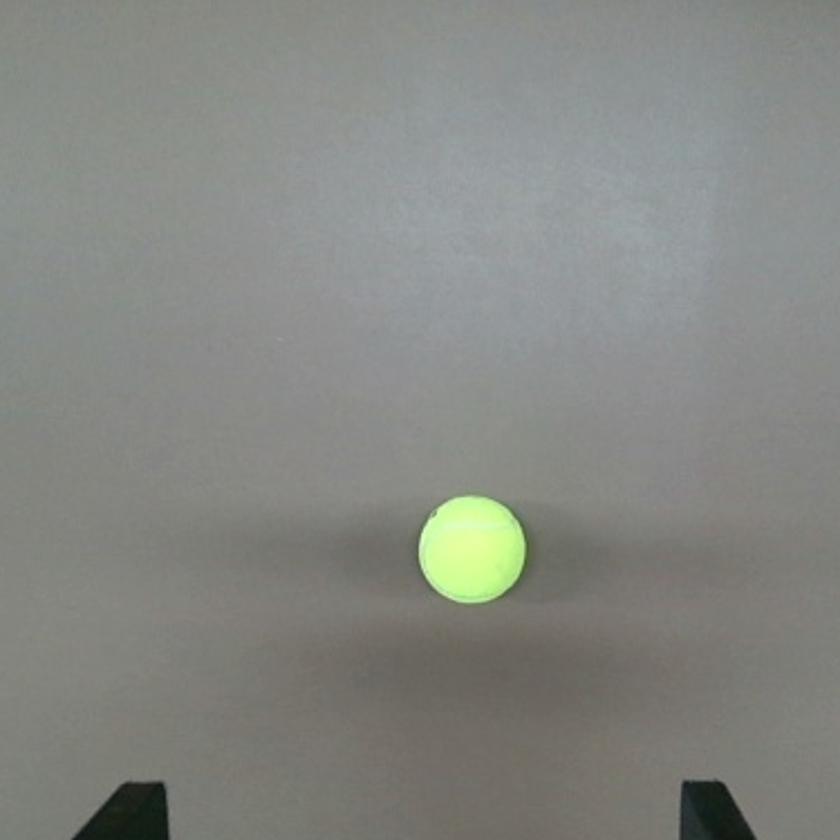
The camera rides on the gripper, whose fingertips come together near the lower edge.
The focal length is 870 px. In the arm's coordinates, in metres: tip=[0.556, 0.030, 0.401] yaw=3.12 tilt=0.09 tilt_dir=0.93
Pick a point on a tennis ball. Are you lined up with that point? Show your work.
Tennis ball: pixel (471, 538)
Going straight down, the gripper lands at: (498, 468)
Error right in the picture ≈ -0.010 m
Error up in the picture ≈ -0.017 m
Picture right, in the arm's axes = (cos(yaw), sin(yaw)) = (cos(3.12), sin(3.12)) = (-1.000, 0.022)
Picture up, in the arm's axes = (-sin(yaw), cos(yaw)) = (-0.022, -1.000)
Move = error right × picture right + error up × picture up = -0.010 × (-1.000, 0.022) + (-0.017) × (-0.022, -1.000) = (0.010, 0.017) m
New position = tip + move = (0.556, 0.030) + (0.010, 0.017) = (0.566, 0.047) m
Distance to move = √(0.010² + 0.017²) = 0.01972 m
Lined up (within 0.02 m)? 0.01972 < 0.02, so yes
